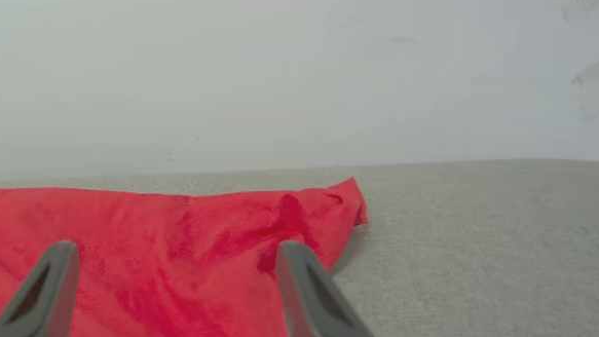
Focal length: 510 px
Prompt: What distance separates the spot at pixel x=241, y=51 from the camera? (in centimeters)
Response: 59.7 cm.

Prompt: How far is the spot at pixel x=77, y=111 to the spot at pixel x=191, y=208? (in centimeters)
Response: 34.0 cm.

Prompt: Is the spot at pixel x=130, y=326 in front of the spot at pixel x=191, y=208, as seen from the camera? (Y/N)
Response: Y.

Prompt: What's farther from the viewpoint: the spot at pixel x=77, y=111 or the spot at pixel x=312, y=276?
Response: The spot at pixel x=77, y=111.

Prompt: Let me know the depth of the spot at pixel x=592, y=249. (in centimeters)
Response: 37.7 cm.

